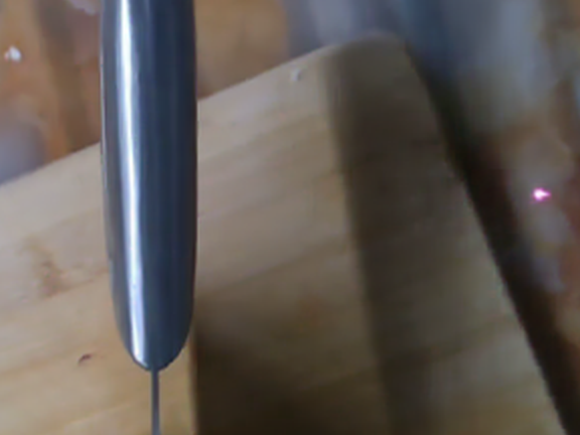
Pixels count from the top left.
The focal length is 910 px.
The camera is 305 millimetres above the table.
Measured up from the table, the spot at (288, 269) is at 18 millimetres.
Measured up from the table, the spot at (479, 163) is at 0 millimetres.
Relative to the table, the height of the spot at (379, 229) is 18 millimetres.
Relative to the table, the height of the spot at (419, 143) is 19 millimetres.
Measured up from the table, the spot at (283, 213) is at 18 millimetres.
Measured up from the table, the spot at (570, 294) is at 0 millimetres.
